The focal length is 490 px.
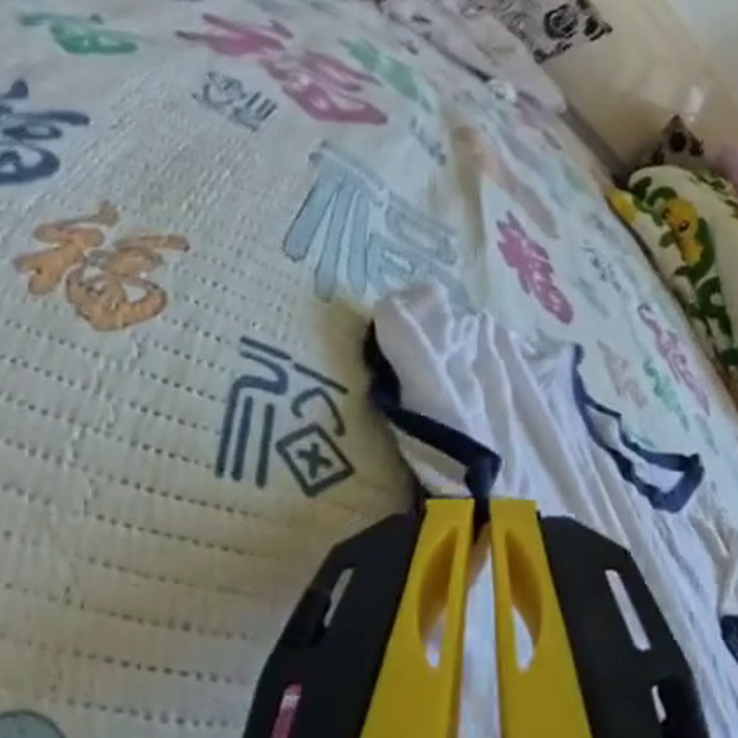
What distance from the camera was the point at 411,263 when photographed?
38.9cm

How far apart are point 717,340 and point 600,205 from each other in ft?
1.763

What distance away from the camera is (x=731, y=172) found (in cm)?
148.3

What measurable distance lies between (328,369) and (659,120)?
88.88 inches

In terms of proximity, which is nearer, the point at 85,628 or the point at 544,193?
the point at 85,628

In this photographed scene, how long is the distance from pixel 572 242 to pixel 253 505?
71.3cm

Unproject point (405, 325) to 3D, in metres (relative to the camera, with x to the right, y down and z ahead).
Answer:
(0.020, -0.025, 0.279)

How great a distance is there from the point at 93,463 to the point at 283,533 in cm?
8.0

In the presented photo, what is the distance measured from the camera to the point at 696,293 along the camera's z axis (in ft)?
4.089

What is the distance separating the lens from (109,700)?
0.125 metres

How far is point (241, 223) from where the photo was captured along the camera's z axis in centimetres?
29.5

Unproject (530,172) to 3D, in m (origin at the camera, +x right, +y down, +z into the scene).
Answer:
(0.279, -0.376, 0.865)

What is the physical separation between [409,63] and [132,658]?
0.950 metres

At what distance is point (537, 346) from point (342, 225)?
0.212 m

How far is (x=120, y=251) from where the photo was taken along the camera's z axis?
234 mm

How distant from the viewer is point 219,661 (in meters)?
0.151

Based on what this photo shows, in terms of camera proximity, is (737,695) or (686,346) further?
(686,346)

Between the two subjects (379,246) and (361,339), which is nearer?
(361,339)

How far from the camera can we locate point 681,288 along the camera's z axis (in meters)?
1.257

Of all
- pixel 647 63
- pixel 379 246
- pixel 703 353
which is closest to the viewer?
pixel 379 246

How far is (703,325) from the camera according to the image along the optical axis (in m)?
1.235

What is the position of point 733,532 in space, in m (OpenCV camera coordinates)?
(0.495, 0.204, 0.520)

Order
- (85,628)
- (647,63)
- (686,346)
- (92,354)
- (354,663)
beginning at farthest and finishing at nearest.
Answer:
(647,63) → (686,346) → (92,354) → (85,628) → (354,663)
